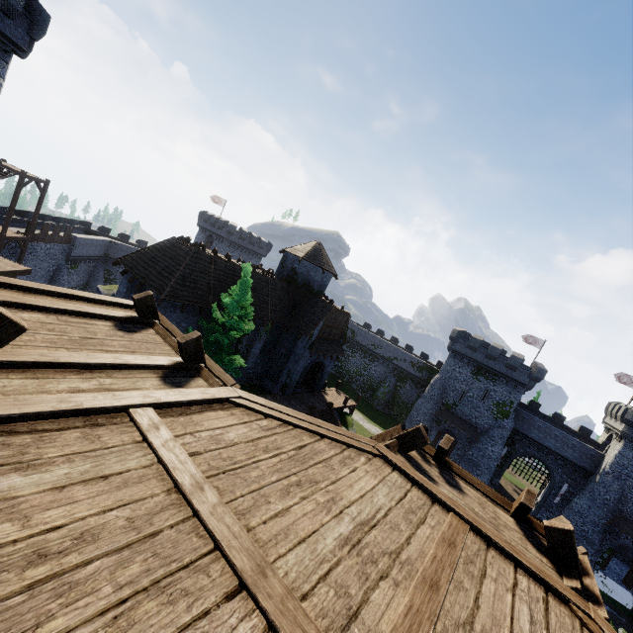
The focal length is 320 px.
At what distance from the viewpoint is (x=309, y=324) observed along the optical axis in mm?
27922

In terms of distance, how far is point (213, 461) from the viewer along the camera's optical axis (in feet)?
9.72

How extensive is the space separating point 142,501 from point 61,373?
5.83ft

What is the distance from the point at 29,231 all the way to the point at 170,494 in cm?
4031

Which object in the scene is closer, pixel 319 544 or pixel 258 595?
pixel 258 595

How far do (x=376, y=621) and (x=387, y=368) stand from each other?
52.5m

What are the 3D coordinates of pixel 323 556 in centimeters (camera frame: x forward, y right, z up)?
(251, 6, -190)

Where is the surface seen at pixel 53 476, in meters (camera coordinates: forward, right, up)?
(2.14, -1.77, -1.08)

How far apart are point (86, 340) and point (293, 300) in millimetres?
25626

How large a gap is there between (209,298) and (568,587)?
21.1m

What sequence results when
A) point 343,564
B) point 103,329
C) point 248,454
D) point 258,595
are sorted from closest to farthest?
point 258,595 → point 343,564 → point 248,454 → point 103,329

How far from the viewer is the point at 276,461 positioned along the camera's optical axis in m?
3.40

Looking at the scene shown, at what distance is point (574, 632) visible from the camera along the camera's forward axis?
9.75ft

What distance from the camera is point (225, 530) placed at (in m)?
2.28

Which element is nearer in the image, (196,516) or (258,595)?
(258,595)

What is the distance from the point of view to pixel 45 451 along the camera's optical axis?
7.50 ft

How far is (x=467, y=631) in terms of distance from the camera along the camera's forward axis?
246 centimetres

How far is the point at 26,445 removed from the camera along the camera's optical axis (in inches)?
89.0

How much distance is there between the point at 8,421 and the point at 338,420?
29.4 m

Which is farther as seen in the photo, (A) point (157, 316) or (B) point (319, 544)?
(A) point (157, 316)

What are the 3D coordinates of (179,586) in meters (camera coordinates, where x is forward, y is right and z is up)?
(1.86, -0.80, -1.58)

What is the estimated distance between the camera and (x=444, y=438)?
16.9ft

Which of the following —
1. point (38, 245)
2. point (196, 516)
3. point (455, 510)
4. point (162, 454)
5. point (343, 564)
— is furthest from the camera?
point (38, 245)
